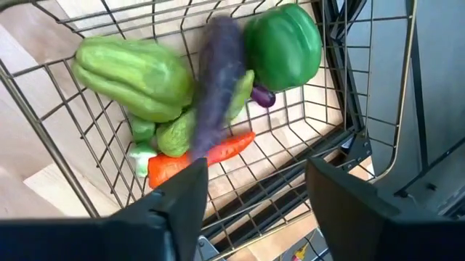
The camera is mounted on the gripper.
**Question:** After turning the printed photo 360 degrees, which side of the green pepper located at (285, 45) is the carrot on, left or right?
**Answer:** left

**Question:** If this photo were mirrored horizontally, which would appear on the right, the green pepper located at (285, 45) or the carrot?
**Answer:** the carrot

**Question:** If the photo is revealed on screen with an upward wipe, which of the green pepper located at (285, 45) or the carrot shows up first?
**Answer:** the carrot

